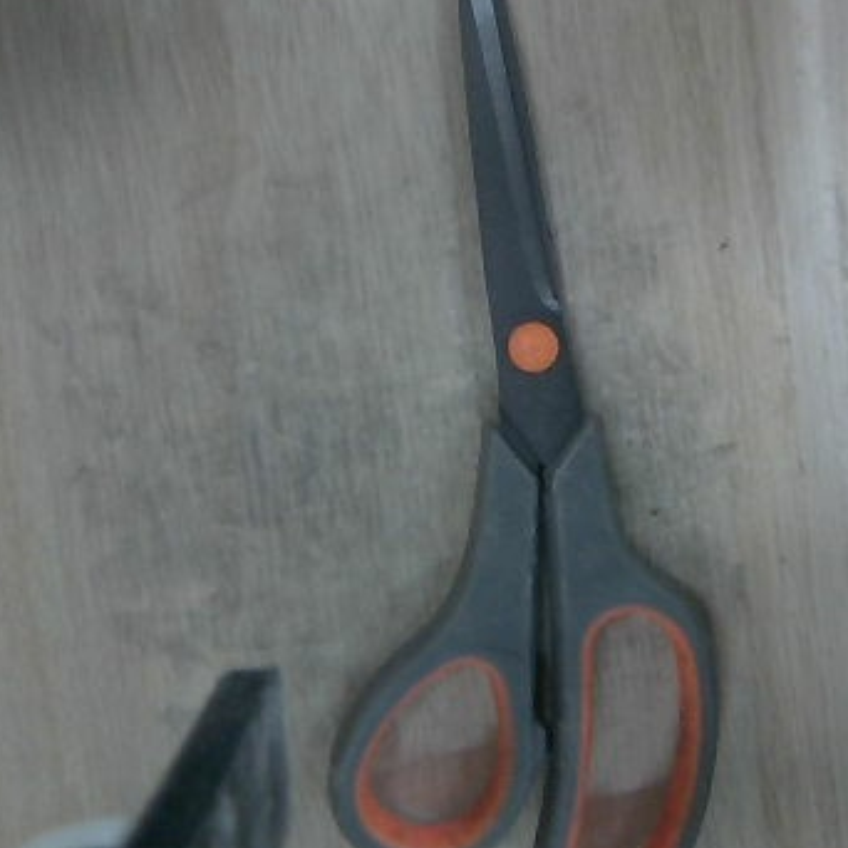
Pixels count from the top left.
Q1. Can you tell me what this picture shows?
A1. A closed pair of scissors with grey and orange handles lies on a pale wood-grain surface, with a blurry dark gripper tip at the lower left.

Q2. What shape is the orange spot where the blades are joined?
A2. Round, like a flat disc

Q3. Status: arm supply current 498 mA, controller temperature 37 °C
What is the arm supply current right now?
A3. The arm supply current is 498 mA.

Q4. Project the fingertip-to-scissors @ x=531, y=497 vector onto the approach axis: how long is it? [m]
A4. Depth-wise, along the approach, the scissors @ x=531, y=497 lie in front of the fingers by 0.068 m.

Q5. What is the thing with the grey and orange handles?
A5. It is a pair of scissors.

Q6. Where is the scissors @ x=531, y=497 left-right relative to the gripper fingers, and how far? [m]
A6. I need to move sideways to line up with the scissors @ x=531, y=497, and the move is 0.015 m to the left.

